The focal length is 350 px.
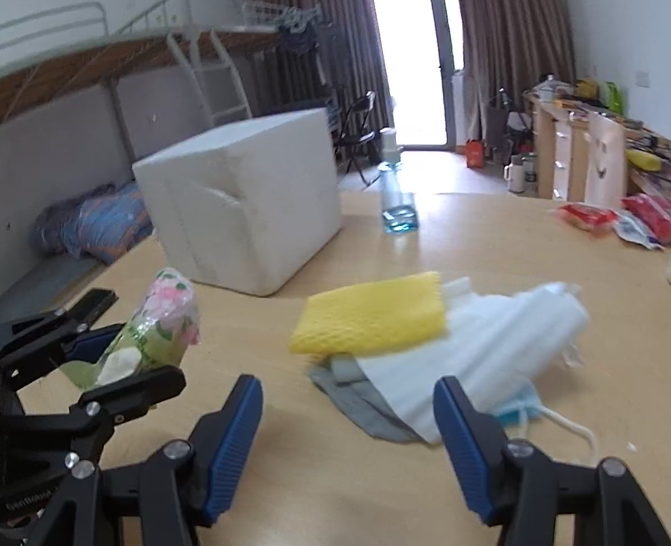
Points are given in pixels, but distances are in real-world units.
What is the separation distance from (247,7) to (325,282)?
276.3 cm

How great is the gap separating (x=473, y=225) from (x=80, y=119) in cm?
269.5

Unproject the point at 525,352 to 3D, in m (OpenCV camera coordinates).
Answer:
(0.105, 0.043, 0.166)

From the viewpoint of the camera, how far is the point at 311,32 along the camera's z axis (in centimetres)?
243.2

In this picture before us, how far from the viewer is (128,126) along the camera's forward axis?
221.6 cm

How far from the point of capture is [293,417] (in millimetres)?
221

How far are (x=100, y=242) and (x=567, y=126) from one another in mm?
2144

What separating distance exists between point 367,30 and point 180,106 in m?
2.025

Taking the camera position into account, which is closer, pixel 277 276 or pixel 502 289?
pixel 502 289

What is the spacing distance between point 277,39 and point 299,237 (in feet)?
10.430

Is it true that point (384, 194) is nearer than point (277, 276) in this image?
No

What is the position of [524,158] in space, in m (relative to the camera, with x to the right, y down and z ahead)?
(1.421, -0.889, 2.239)

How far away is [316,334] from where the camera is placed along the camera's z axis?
0.787 feet

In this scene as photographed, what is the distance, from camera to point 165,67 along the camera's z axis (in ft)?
7.763

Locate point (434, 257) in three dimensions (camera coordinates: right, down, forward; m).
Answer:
(0.107, -0.018, 0.363)

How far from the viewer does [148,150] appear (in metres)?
2.454

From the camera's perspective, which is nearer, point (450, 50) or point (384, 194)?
point (384, 194)

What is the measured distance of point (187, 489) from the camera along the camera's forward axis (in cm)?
6.4

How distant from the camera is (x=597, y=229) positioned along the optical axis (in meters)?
0.356

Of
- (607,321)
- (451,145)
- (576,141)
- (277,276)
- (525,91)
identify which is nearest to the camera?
(607,321)

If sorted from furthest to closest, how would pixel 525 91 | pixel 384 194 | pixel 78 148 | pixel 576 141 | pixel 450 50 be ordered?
pixel 450 50
pixel 525 91
pixel 78 148
pixel 576 141
pixel 384 194

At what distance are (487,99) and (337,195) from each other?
3.207m

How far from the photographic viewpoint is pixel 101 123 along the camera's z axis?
1983mm
